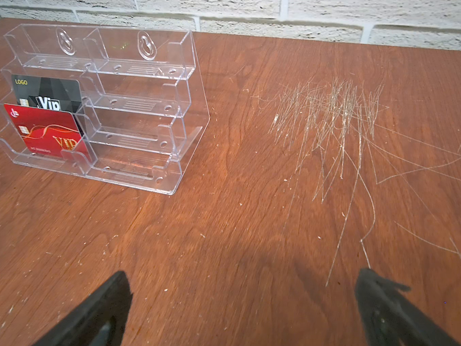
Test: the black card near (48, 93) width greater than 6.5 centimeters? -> no
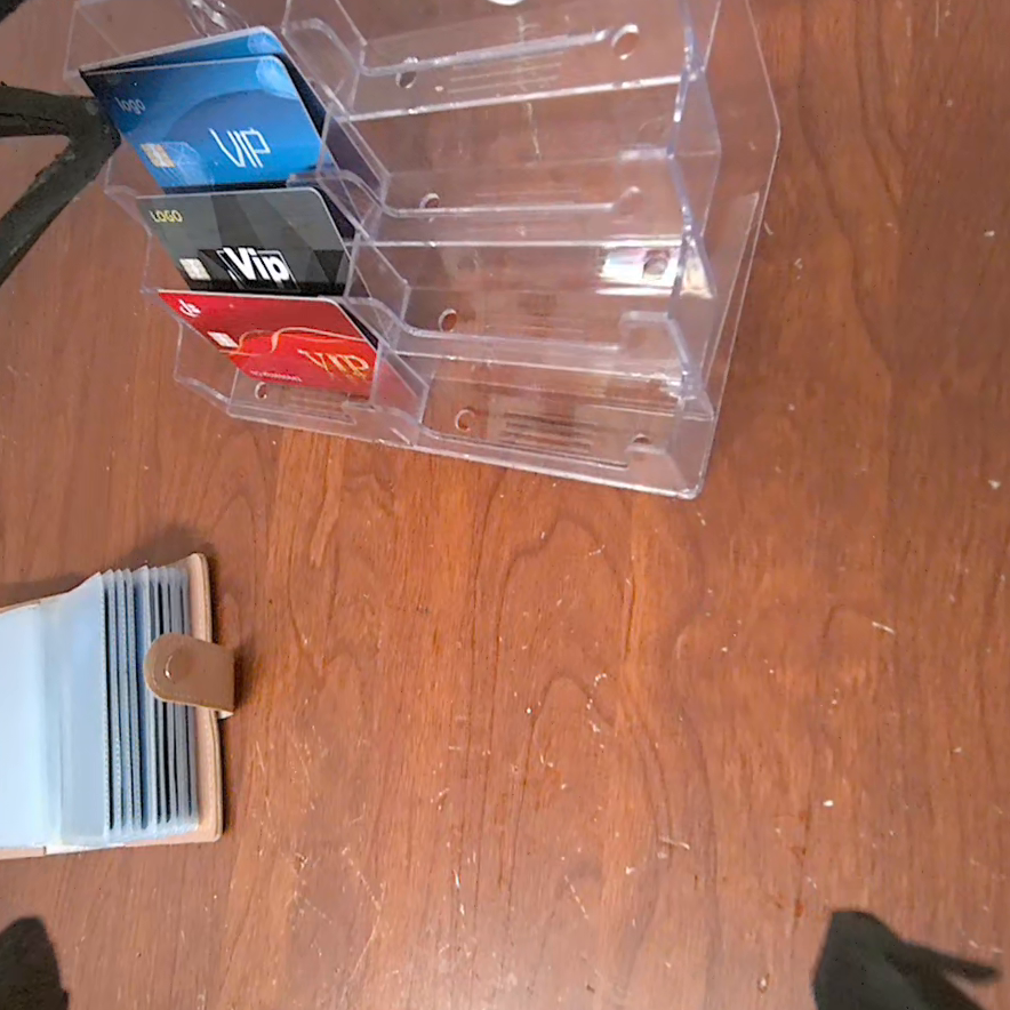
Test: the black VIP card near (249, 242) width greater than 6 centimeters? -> no
